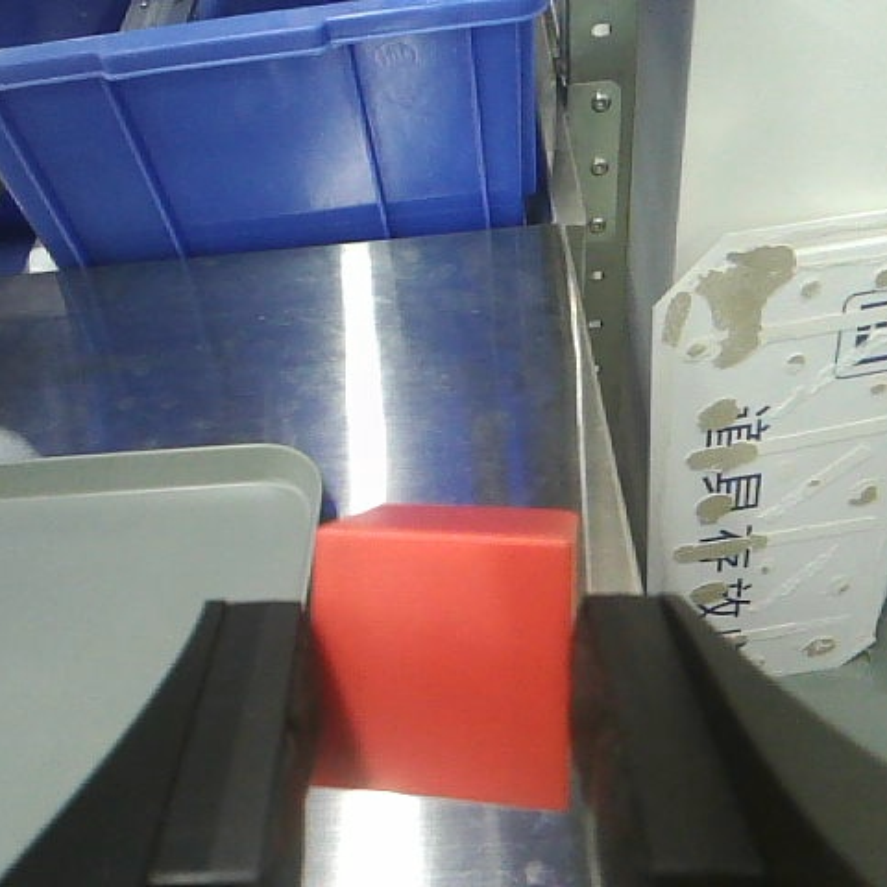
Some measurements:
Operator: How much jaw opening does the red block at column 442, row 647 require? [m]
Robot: Roughly 0.031 m.
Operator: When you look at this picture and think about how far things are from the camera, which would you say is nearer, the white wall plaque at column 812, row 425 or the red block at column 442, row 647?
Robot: The red block.
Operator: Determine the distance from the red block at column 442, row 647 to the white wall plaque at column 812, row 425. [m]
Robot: ~0.939 m
